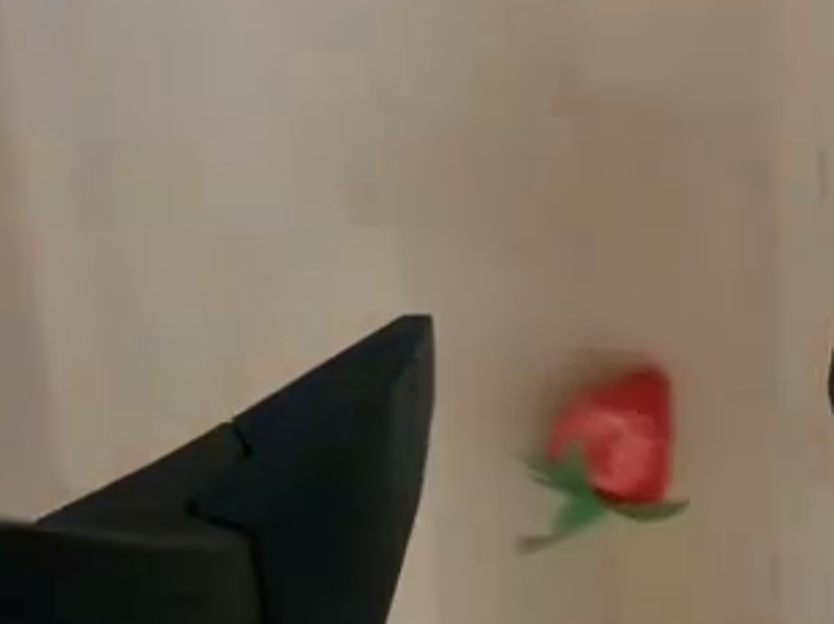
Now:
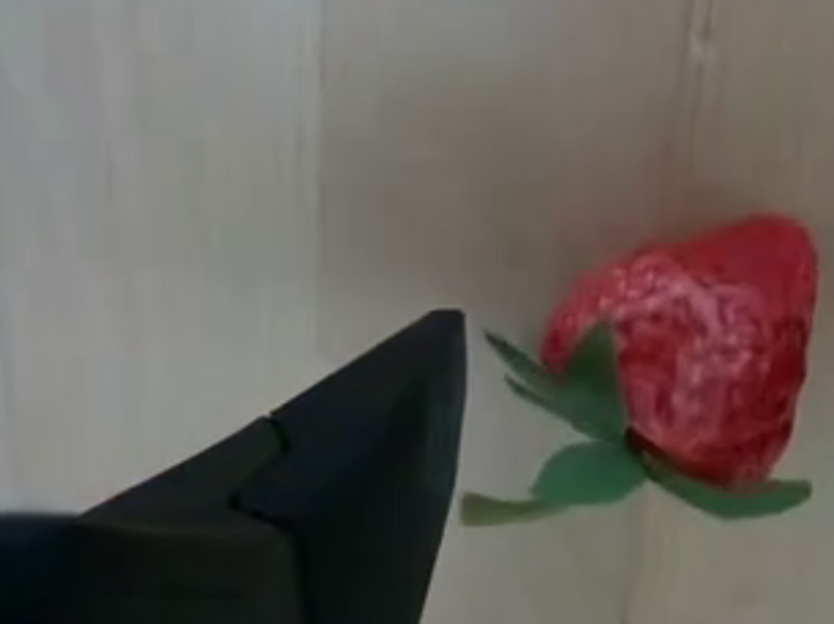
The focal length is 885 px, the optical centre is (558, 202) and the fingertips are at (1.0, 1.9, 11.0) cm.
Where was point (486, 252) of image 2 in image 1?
[506, 410]
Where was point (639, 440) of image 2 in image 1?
[597, 490]
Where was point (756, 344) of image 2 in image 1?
[650, 438]
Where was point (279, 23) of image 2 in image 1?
[381, 304]
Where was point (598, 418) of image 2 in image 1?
[578, 485]
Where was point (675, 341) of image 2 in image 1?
[610, 442]
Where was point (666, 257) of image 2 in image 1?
[598, 405]
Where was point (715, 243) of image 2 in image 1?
[620, 392]
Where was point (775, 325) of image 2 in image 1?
[658, 430]
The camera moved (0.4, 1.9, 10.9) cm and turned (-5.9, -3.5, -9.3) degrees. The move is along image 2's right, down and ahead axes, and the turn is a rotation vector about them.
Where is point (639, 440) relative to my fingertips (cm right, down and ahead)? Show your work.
Same point in image 1: (597, 490)
Lens distortion: too large to triangulate
Depth by eye ≈ 9.6 cm
Right of the camera = (x - centre x) · depth / focal length = (639 - 558) · 9.6 / 885 = 0.9 cm
Down from the camera = (y - centre y) · depth / focal length = (440 - 202) · 9.6 / 885 = 2.6 cm
Offset = (right, down, depth) - fingertips = (0.9, 2.6, 9.6) - (1.0, 1.9, 11.0) = (-0.1, 0.7, -1.4) cm
Would closing now pinch that exact spot? yes
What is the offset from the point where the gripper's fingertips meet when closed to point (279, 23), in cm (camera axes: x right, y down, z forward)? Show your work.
Same point in image 1: (381, 304)
Lens distortion: small
Corrected for the turn = (381, 304) rotated by (5.9, 3.5, 9.3) degrees = (431, 187)
Disparity in y = 187 - 23 = 164 px
Pixels from centre = 187 - 202 = -15 px
Depth = (focal length · move down - pixels from centre · move ahead) / disparity = (885 · 1.9 - (-15) · 10.9) / 164 = (1681.5 - (-163.5)) / 164 = 1845 / 164 = 11.2 cm
Right of the camera = (x - centre x) · depth / focal length = (279 - 558) · 11.2 / 885 = -3.5 cm
Down from the camera = (y - centre y) · depth / focal length = (23 - 202) · 11.2 / 885 = -2.3 cm
Offset = (right, down, depth) - fingertips = (-3.5, -2.3, 11.2) - (1.0, 1.9, 11.0) = (-4.5, -4.2, 0.2) cm
Would closing now pinch that exact spot? no
